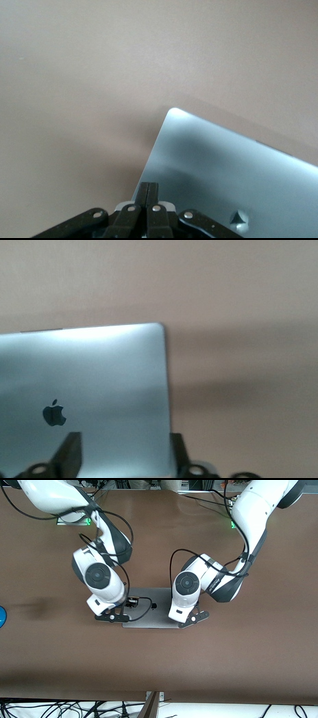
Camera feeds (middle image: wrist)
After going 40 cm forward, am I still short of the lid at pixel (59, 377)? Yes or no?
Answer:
No.
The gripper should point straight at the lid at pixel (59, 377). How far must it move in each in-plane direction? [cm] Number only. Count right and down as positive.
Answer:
-9.6, -0.5
